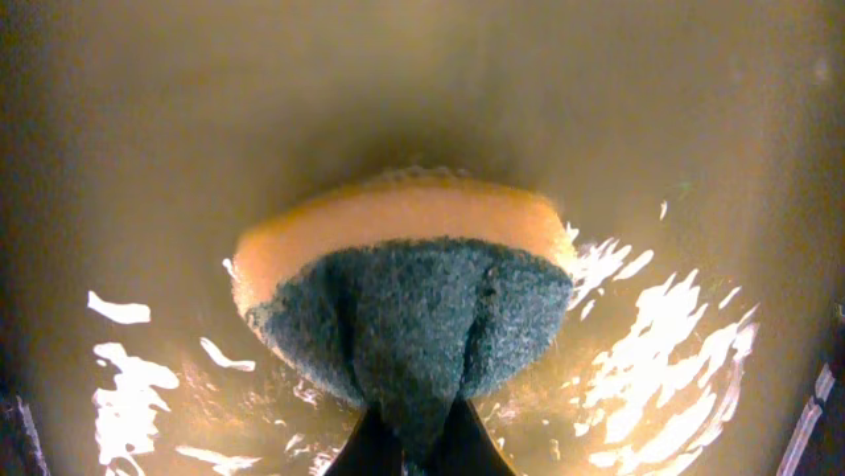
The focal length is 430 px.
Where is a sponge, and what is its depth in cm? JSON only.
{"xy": [403, 282], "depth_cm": 7.1}
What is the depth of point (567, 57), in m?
0.07
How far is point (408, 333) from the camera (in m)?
0.07
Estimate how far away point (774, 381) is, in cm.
10.0
